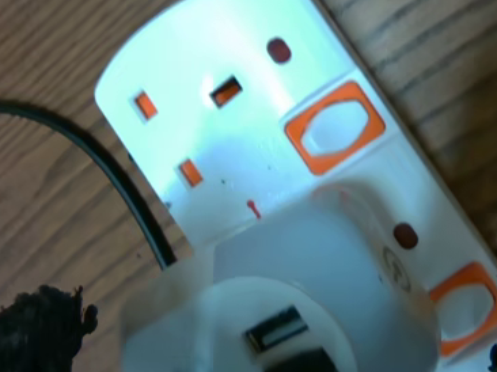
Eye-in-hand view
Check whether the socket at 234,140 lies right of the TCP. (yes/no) no
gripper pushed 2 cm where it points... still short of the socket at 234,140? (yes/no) yes
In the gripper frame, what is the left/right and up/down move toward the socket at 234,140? left by 1.6 cm, then up by 2.6 cm
